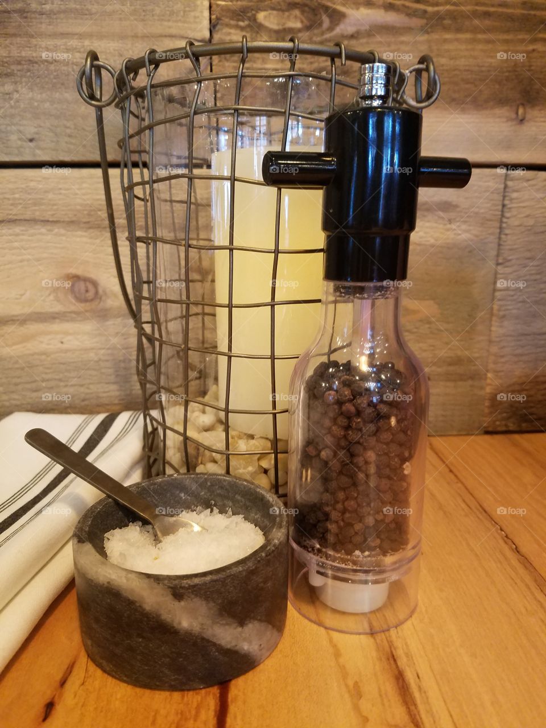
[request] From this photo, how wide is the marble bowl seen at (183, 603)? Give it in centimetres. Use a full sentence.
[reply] The marble bowl seen at (183, 603) has a width of 9.8 centimetres.
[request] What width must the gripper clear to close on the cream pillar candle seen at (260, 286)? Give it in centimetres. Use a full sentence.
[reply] Edge to edge, the cream pillar candle seen at (260, 286) spans 6.1 centimetres.
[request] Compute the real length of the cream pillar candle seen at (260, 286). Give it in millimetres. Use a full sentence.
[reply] Along its longest axis, the cream pillar candle seen at (260, 286) measures 167 millimetres.
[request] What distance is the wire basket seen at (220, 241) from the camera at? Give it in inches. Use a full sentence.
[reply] Measured from the camera, the wire basket seen at (220, 241) is 16.4 inches away.
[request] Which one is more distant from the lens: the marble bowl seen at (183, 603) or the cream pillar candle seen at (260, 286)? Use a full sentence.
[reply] Comparing how far the marble bowl seen at (183, 603) and the cream pillar candle seen at (260, 286) are from the camera, the farther is the cream pillar candle.
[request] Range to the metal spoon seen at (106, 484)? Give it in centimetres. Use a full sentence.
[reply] The distance from the camera to the metal spoon seen at (106, 484) is 36.9 centimetres.
